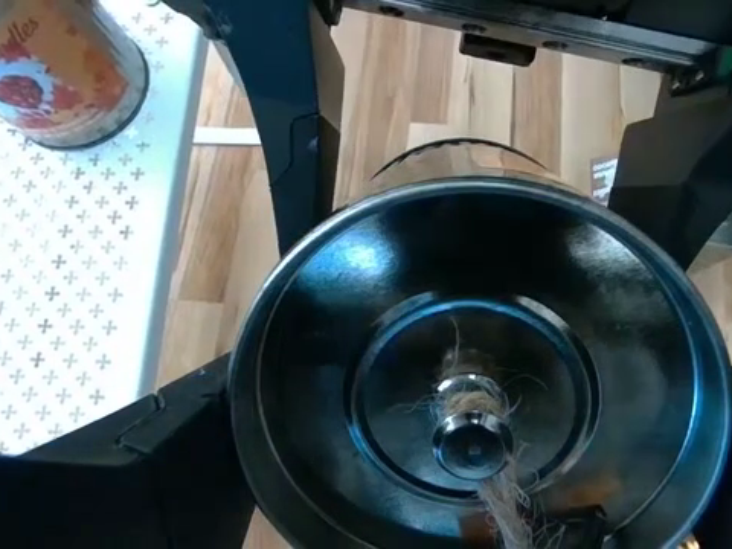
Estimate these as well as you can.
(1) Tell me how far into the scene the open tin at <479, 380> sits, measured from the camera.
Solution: about 7.0 cm
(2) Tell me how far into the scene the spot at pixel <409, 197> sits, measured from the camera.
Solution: about 6.5 cm
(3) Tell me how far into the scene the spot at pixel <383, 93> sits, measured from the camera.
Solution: about 44.5 cm
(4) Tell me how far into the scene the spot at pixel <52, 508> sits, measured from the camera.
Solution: about 5.0 cm
